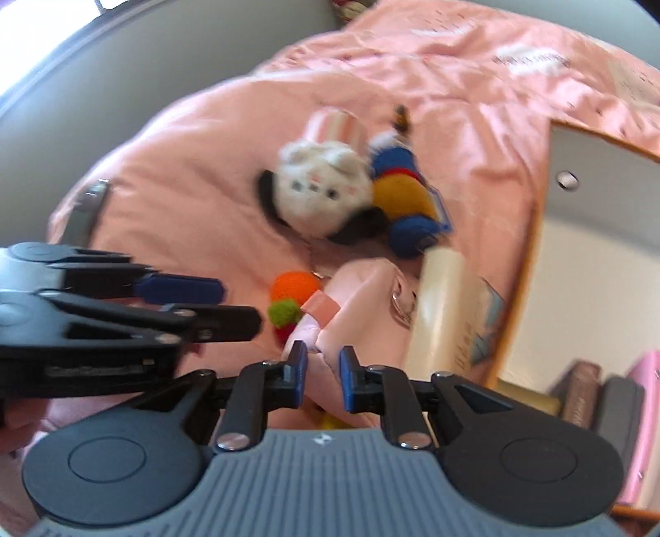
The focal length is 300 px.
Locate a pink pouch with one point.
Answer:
(362,305)

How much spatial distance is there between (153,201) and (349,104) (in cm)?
24.3

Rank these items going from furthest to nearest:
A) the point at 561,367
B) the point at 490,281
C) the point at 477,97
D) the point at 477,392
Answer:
the point at 477,97 → the point at 490,281 → the point at 561,367 → the point at 477,392

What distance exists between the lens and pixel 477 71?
39.0 cm

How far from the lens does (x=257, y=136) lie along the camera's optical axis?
0.26 metres

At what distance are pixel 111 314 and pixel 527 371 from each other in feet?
0.90

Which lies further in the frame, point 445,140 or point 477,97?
point 477,97

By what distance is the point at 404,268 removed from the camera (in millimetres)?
267

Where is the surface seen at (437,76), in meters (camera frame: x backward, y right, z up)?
(-0.364, 0.167, 0.298)

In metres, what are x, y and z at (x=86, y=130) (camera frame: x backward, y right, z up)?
(-0.836, -0.933, 0.581)

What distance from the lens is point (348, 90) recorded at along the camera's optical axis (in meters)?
0.33

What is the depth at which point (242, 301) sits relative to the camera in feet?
0.77

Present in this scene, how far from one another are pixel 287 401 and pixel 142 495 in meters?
0.06

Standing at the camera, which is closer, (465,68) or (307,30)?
(465,68)

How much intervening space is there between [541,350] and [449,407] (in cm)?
20.9

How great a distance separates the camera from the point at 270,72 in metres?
0.46

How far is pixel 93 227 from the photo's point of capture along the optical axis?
0.19 metres

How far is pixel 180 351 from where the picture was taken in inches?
3.80
